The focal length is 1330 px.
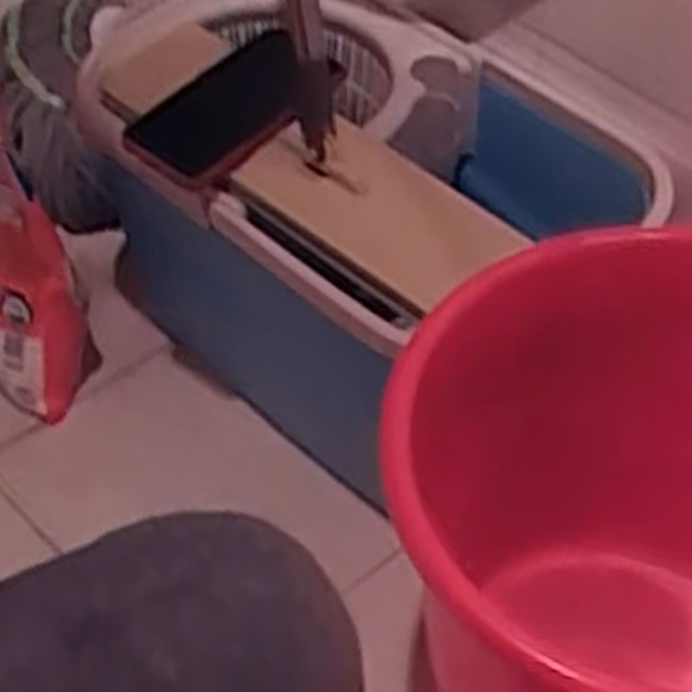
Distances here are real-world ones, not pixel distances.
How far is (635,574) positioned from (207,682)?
66.3 centimetres

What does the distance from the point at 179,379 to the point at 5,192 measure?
0.806ft

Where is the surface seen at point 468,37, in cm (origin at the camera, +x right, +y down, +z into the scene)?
(10.2, -25.4, 110.8)

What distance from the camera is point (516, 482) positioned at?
104.7 centimetres

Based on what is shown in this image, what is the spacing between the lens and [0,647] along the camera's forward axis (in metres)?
0.454

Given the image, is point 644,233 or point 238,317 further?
point 238,317

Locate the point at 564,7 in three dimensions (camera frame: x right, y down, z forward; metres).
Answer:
(0.166, -0.256, 1.019)

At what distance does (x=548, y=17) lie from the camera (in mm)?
1035

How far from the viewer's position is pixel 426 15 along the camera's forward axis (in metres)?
1.119

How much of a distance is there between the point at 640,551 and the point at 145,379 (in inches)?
18.55

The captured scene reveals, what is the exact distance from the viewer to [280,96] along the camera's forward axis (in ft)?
3.349

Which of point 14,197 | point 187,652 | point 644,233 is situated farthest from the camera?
point 14,197

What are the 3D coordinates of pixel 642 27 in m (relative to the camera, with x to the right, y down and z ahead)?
(0.216, -0.231, 0.973)

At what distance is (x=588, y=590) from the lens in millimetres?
1055

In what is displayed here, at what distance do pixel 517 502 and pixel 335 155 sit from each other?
31.3cm

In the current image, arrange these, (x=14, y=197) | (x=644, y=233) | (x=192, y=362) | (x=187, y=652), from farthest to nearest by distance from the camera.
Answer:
(x=192, y=362) → (x=14, y=197) → (x=644, y=233) → (x=187, y=652)

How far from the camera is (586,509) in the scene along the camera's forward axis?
1035 millimetres

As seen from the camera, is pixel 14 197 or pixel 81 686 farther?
pixel 14 197

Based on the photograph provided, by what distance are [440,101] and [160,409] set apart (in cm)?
37.0

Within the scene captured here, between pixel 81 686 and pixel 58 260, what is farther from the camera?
pixel 58 260

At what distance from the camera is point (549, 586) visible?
106.7 centimetres

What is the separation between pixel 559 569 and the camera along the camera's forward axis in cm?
106.1

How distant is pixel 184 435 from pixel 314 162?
33.8cm
